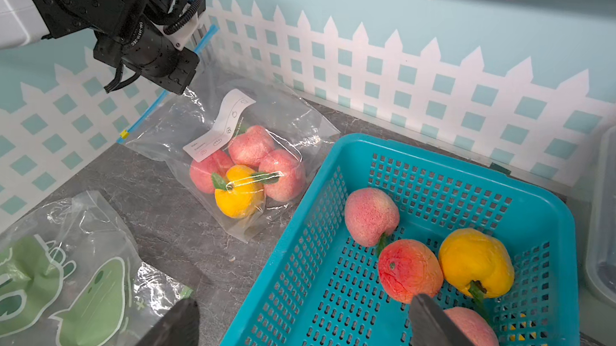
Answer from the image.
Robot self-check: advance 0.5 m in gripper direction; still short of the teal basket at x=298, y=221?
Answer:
No.
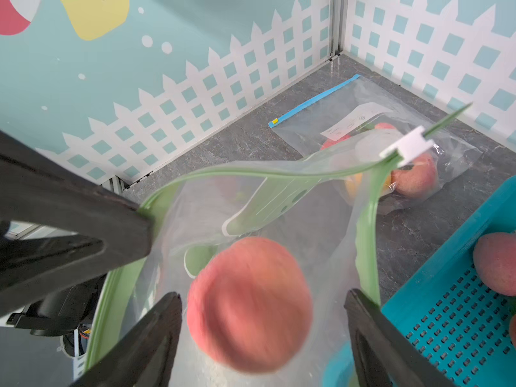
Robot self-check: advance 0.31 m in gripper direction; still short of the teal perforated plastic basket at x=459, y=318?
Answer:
No.
